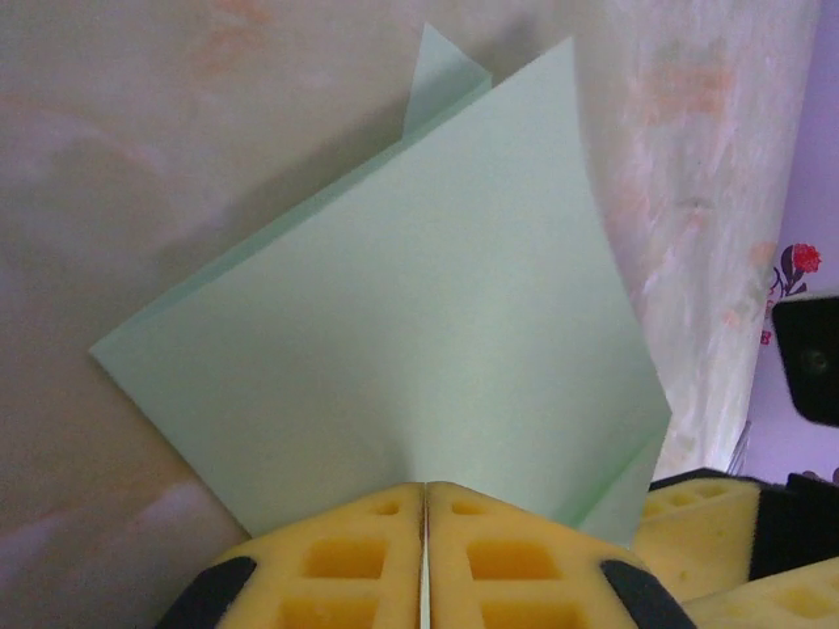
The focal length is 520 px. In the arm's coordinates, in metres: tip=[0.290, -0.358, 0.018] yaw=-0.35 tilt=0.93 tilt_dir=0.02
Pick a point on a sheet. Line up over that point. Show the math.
Sheet: pixel (395, 315)
Going straight down, the gripper lands at: (412, 469)
Offset right in the image: about -0.005 m
Offset up in the image: about 0.030 m
Image right, in the arm's axes = (cos(yaw), sin(yaw)) = (cos(-0.35), sin(-0.35)) = (0.939, -0.343)
Image up, in the arm's axes = (-sin(yaw), cos(yaw)) = (0.343, 0.939)
Move = offset right * image right + offset up * image up = -0.005 * (0.939, -0.343) + 0.030 * (0.343, 0.939) = (0.006, 0.030) m
New position = tip + move = (0.290, -0.358) + (0.006, 0.030) = (0.296, -0.328) m
Distance to move = sqrt(0.006^2 + 0.030^2) = 0.031 m
Lined up before the move (within 0.02 m)? 0.031 >= 0.02, so no
